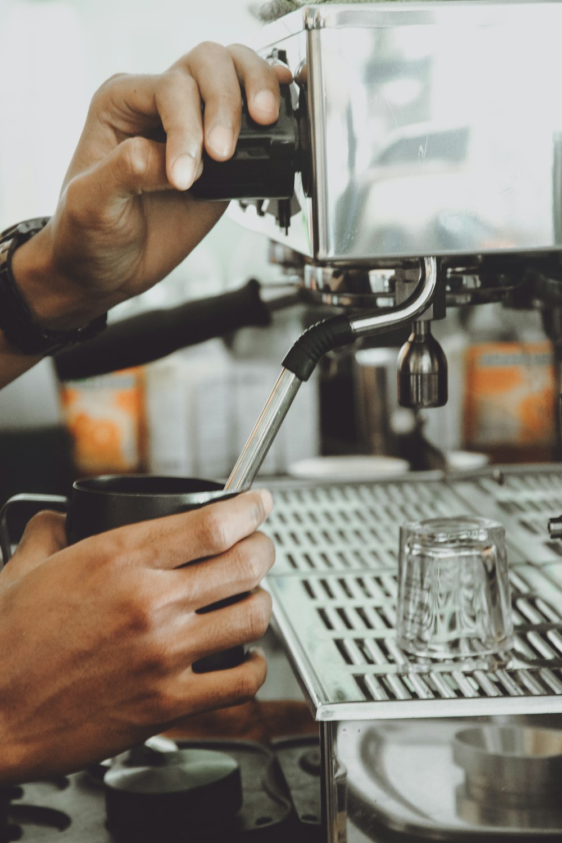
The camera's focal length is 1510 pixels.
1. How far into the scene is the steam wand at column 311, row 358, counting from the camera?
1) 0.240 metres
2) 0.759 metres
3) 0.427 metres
2)
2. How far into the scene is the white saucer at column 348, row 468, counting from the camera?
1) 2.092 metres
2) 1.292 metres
2)
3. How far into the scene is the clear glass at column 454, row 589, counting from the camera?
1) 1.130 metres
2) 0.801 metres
2)
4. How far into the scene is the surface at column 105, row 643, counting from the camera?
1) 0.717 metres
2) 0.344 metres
1)
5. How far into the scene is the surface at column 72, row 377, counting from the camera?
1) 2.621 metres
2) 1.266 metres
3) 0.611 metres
2)
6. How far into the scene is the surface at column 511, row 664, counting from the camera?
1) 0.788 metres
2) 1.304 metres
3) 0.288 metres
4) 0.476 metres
1)
